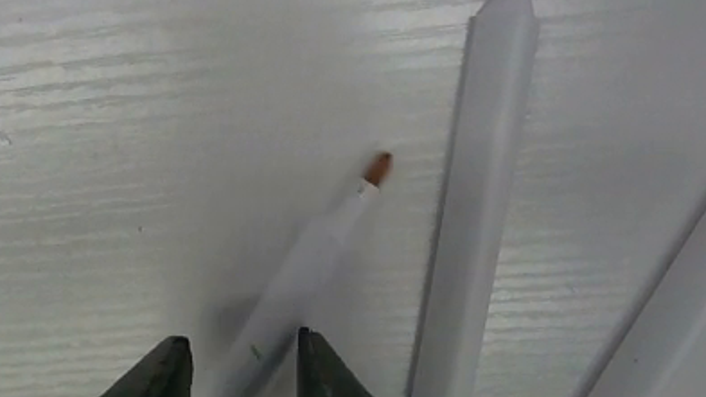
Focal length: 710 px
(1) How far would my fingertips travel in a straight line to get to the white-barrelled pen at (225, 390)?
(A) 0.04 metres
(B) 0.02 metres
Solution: B
